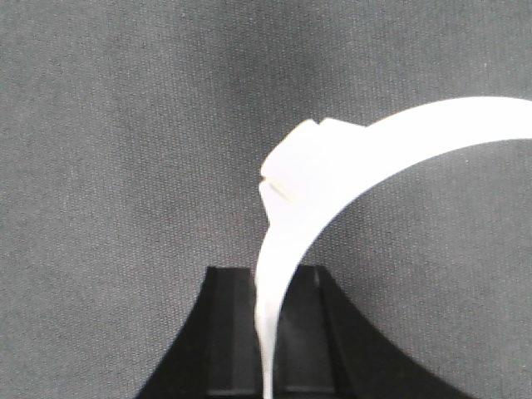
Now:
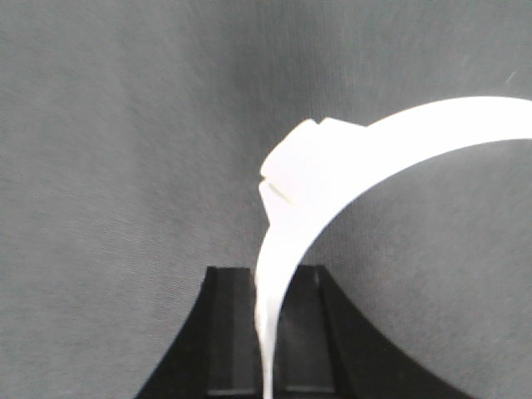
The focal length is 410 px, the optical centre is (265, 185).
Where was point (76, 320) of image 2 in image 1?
[69, 343]
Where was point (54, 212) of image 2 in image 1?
[39, 230]
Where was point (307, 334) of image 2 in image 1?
on the gripper
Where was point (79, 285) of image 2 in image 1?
[69, 307]
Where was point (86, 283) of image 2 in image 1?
[77, 304]
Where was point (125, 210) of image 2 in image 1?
[114, 226]
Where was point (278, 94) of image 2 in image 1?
[276, 96]
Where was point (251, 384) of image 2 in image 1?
on the gripper
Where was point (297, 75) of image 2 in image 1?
[296, 75]
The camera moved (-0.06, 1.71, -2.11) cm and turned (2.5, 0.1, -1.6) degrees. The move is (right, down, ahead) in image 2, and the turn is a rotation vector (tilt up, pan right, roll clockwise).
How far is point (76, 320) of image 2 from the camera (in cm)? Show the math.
In image 1: (69, 343)
Lens distortion: small
With the camera's turn undone = (69, 343) rotated by (-2.5, -0.1, 1.6) degrees = (60, 358)
Parallax in y = 358 - 320 = 38 px
Pixels from centre = 358 - 185 = 173 px
Depth = (focal length * move down - pixels from centre * move ahead) / parallax = (410 * 1.71 - 173 * (-2.11)) / 38 = (701.1 - (-365.03)) / 38 = 1066.13 / 38 = 28.1 cm
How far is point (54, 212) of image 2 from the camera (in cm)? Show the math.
In image 1: (39, 230)
Lens distortion: small
With the camera's turn undone = (39, 230) rotated by (-2.5, -0.1, 1.6) degrees = (35, 242)
Parallax in y = 242 - 212 = 30 px
Pixels from centre = 242 - 185 = 57 px
Depth = (focal length * move down - pixels from centre * move ahead) / parallax = (410 * 1.71 - 57 * (-2.11)) / 30 = (701.1 - (-120.27)) / 30 = 821.37 / 30 = 27.4 cm
